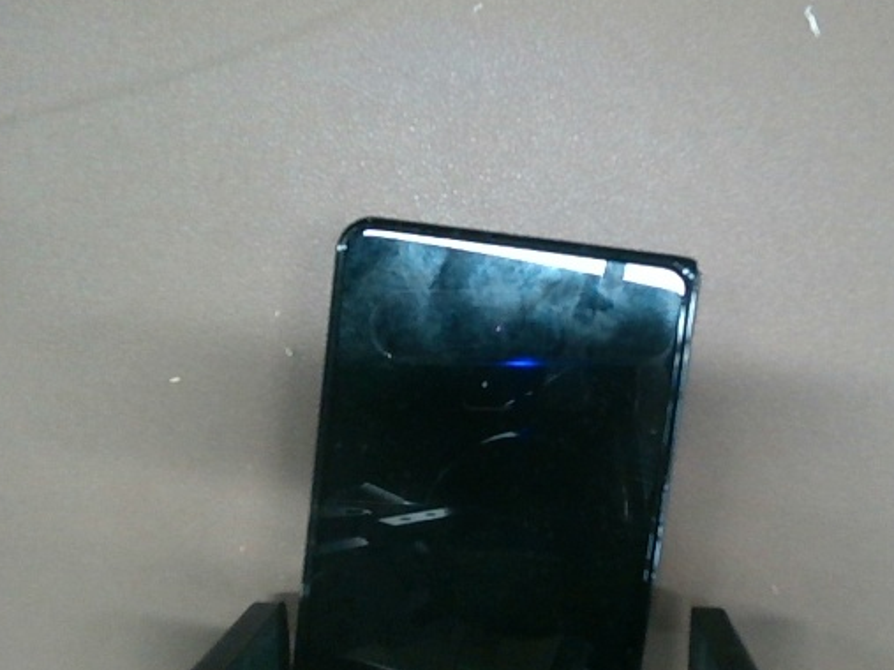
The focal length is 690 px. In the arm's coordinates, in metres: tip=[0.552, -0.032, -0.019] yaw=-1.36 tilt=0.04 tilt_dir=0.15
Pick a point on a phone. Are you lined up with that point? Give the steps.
Phone: at (506, 371)
Going straight down, the gripper lands at: (495, 623)
Gap right in the image ~ 0.004 m
Gap up in the image ~ 0.063 m
Image right, in the arm's axes = (cos(yaw), sin(yaw)) = (cos(-1.36), sin(-1.36)) = (0.209, -0.978)
Image up, in the arm's axes = (-sin(yaw), cos(yaw)) = (0.978, 0.209)
Move = gap right * image right + gap up * image up = 0.004 * (0.209, -0.978) + 0.063 * (0.978, 0.209) = (0.062, 0.009) m
New position = tip + move = (0.552, -0.032) + (0.062, 0.009) = (0.614, -0.023) m
Length of the move = sqrt(0.062**2 + 0.009**2) = 0.063 m
Lined up (within 0.02 m)? 0.063 >= 0.02, so no
